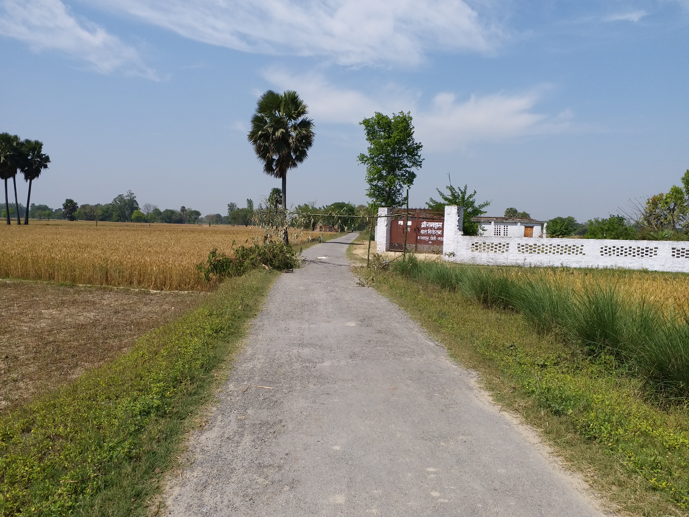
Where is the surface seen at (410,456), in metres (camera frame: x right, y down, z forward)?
(0.56, 1.66, 3.92)

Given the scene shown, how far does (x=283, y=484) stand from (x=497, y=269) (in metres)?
9.44

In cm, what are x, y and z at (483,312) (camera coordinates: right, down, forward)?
(289, 112, 970)

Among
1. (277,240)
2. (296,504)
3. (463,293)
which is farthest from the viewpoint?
(277,240)

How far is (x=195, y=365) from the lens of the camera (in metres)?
5.98

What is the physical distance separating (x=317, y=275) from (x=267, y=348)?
9.55 m

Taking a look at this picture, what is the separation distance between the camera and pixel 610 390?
5246mm

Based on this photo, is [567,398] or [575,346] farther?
[575,346]

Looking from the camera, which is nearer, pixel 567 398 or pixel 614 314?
pixel 567 398

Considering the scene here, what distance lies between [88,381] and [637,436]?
19.1 feet

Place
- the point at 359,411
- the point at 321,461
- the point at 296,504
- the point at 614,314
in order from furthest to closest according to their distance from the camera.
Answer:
the point at 614,314
the point at 359,411
the point at 321,461
the point at 296,504

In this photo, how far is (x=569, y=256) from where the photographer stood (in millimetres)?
21516

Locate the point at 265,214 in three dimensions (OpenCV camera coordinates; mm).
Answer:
(-3371, -1872, 19938)

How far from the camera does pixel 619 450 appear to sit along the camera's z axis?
390 centimetres

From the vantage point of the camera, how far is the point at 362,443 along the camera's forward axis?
162 inches

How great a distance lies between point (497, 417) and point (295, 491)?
2.38 meters

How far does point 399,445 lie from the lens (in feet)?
13.5

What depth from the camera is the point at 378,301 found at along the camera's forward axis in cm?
1197

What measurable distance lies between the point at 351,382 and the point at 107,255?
601 inches

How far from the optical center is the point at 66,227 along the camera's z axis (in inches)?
2404

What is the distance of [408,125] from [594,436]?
43.6 metres

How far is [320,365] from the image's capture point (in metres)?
6.48

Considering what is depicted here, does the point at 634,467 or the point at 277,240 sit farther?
the point at 277,240
